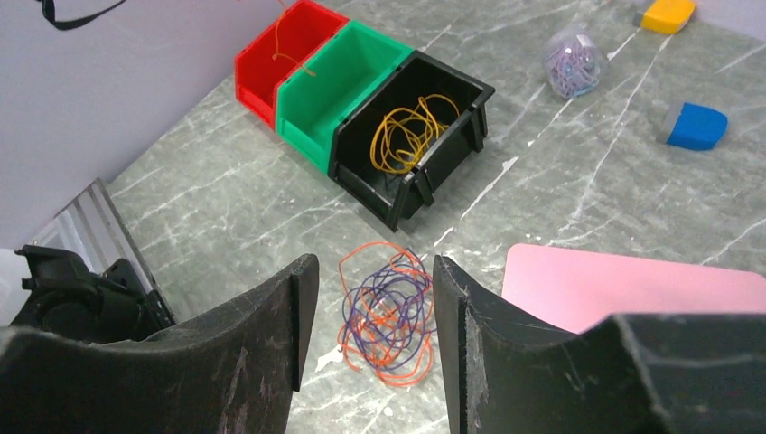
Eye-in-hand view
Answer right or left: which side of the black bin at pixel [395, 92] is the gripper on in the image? left
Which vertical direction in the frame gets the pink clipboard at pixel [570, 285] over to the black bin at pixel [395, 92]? up
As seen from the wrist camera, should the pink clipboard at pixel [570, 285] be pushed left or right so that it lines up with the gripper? left
